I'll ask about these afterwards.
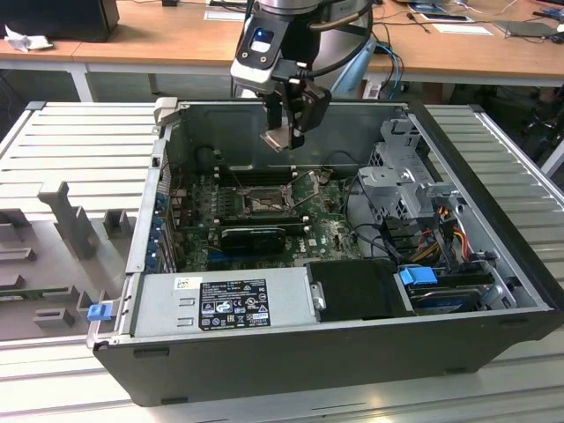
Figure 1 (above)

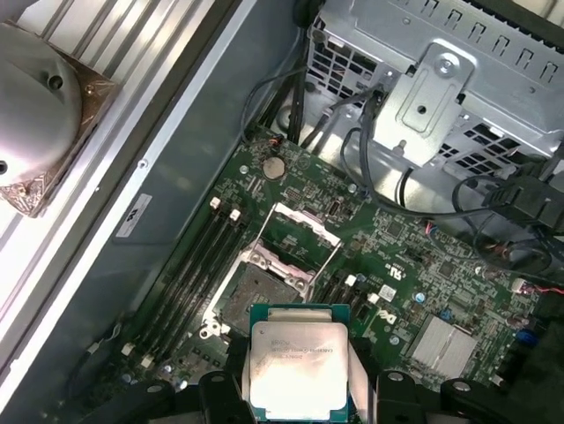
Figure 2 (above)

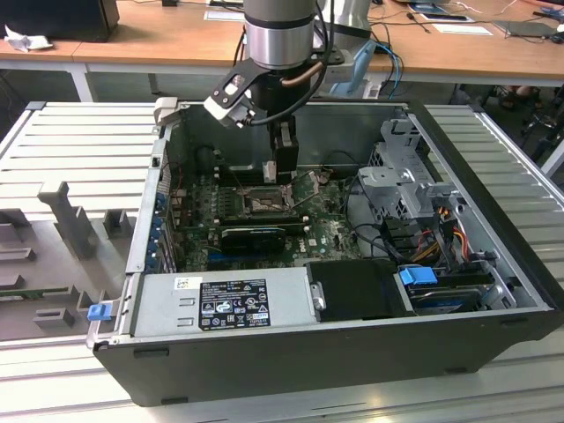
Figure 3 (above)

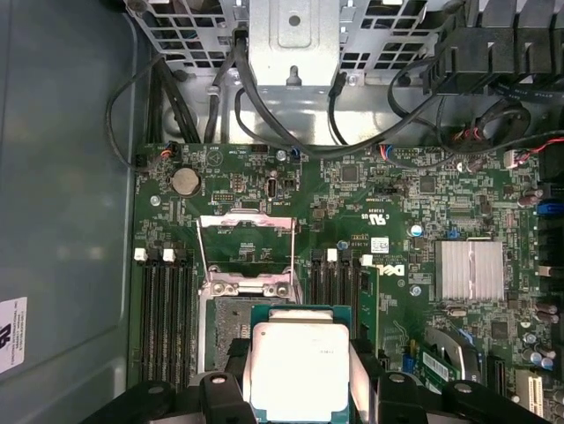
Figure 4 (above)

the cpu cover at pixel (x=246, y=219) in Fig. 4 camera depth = 25.2 centimeters
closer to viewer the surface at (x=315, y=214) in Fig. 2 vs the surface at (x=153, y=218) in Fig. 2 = the surface at (x=153, y=218) in Fig. 2
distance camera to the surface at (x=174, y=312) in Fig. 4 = 25.4 centimeters
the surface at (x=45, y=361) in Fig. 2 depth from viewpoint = 21.3 centimeters
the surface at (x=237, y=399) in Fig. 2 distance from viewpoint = 9.8 centimeters
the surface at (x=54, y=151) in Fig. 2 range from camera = 32.9 centimeters
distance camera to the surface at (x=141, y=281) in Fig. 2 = 30.1 centimeters
